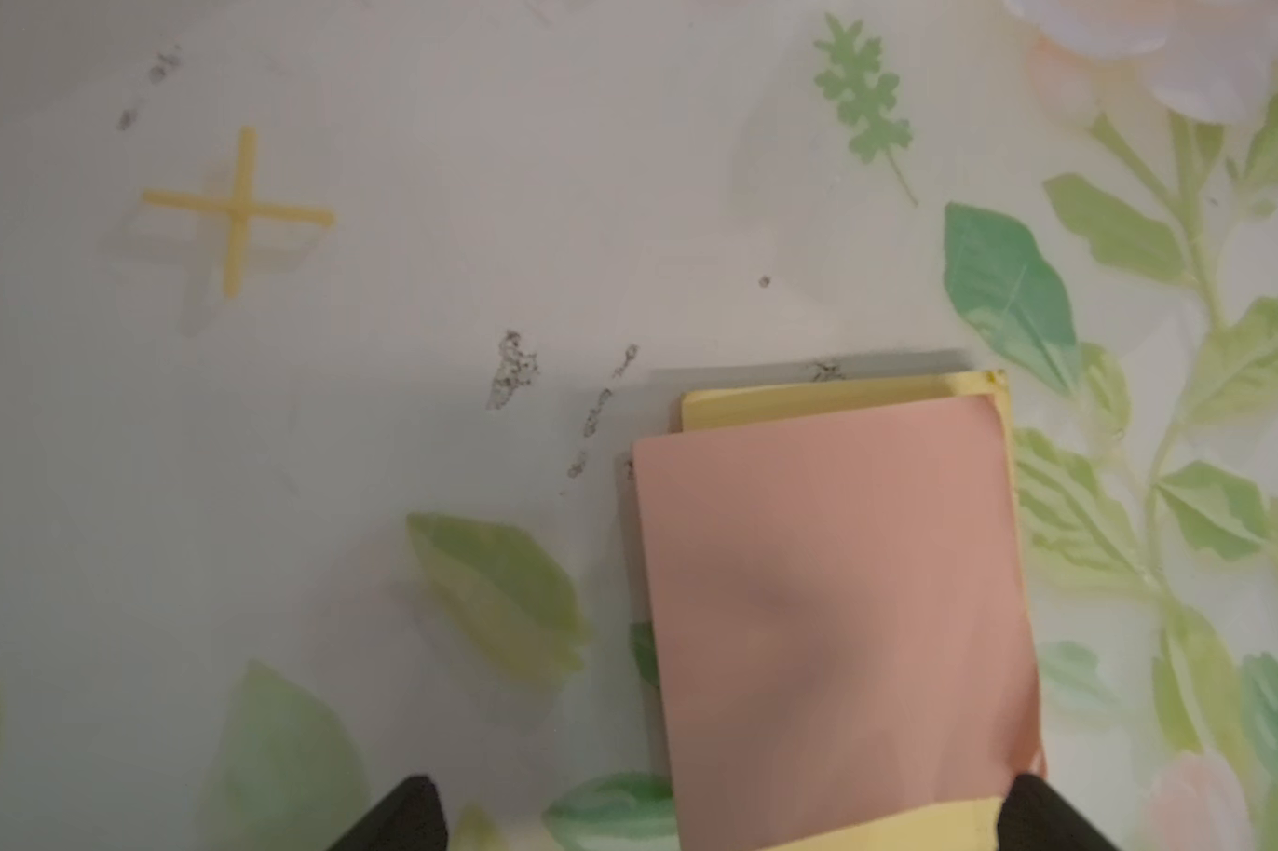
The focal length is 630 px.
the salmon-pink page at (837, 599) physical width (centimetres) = 8
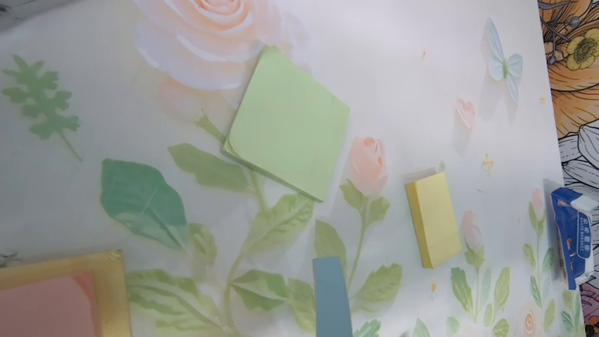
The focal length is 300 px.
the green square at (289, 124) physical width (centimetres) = 8
